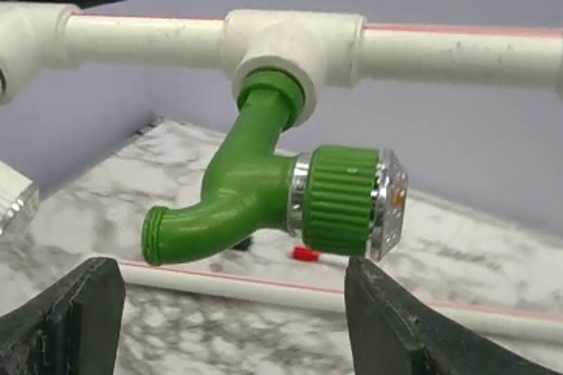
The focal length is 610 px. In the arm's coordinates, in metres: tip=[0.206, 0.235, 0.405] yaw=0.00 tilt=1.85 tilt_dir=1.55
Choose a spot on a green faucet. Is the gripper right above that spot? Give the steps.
Green faucet: pixel (337, 196)
Going straight down, the gripper lands: below the image
Offset right in the image ≈ 0.031 m
Offset up in the image ≈ 0.044 m
Image right, in the arm's axes = (cos(yaw), sin(yaw)) = (cos(0.00), sin(0.00)) = (1.000, 0.000)
Image up, in the arm's axes = (-sin(yaw), cos(yaw)) = (0.000, 1.000)
Move = offset right * image right + offset up * image up = 0.031 * (1.000, 0.000) + 0.044 * (0.000, 1.000) = (0.031, 0.044) m
New position = tip + move = (0.206, 0.235) + (0.031, 0.044) = (0.237, 0.279) m
Length of the move = sqrt(0.031^2 + 0.044^2) = 0.054 m
Lined up (within 0.02 m)? 0.054 >= 0.02, so no
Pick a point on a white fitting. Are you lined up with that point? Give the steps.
White fitting: pixel (306, 45)
Going straight down, the gripper lands: below the image
Offset right in the image ≈ 0.028 m
Offset up in the image ≈ 0.135 m
Image right, in the arm's axes = (cos(yaw), sin(yaw)) = (cos(0.00), sin(0.00)) = (1.000, 0.000)
Image up, in the arm's axes = (-sin(yaw), cos(yaw)) = (0.000, 1.000)
Move = offset right * image right + offset up * image up = 0.028 * (1.000, 0.000) + 0.135 * (0.000, 1.000) = (0.028, 0.135) m
New position = tip + move = (0.206, 0.235) + (0.028, 0.135) = (0.234, 0.370) m
Length of the move = sqrt(0.028^2 + 0.135^2) = 0.138 m
Lined up (within 0.02 m)? 0.138 >= 0.02, so no
